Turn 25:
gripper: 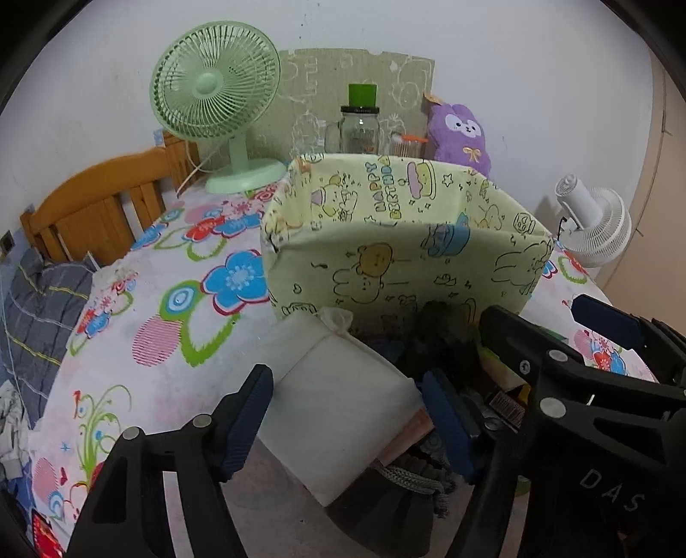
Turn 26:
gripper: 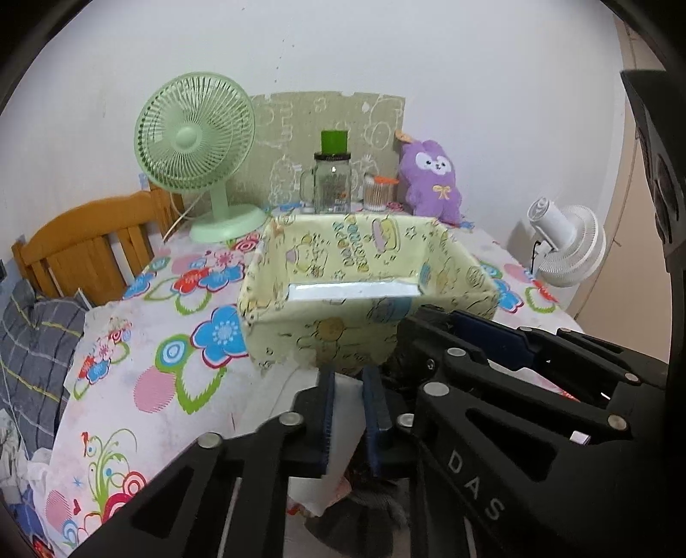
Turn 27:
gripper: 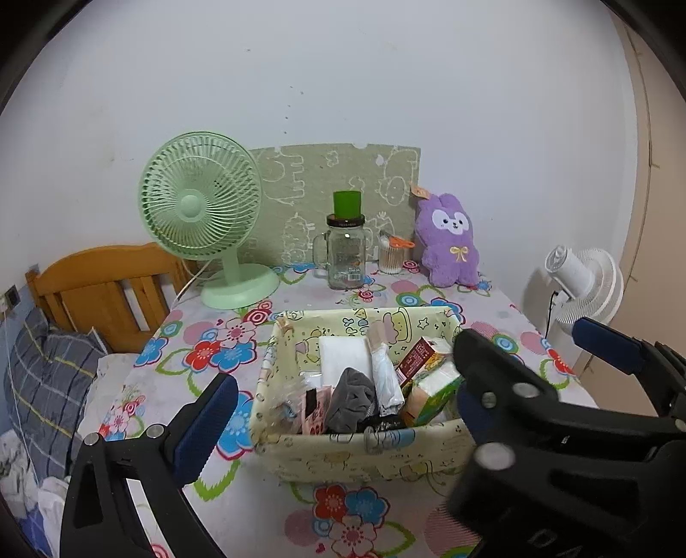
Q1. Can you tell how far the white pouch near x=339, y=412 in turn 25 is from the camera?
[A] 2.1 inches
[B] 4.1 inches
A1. B

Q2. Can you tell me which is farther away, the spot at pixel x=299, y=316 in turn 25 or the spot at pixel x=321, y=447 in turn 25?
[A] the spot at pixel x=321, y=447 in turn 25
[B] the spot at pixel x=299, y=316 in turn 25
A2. B

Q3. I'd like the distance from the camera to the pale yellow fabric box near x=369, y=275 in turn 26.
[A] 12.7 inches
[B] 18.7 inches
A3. A

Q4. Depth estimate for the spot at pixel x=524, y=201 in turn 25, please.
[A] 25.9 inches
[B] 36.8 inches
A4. A

